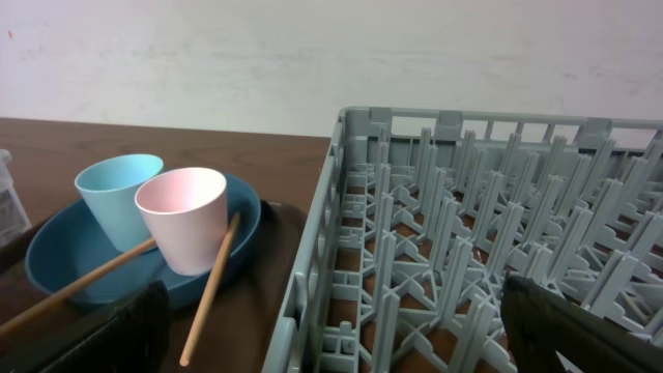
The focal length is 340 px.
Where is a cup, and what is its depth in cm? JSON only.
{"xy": [182, 197], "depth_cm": 32.8}
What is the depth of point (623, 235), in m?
0.381
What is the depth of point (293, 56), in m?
0.563
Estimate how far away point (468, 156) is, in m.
0.446
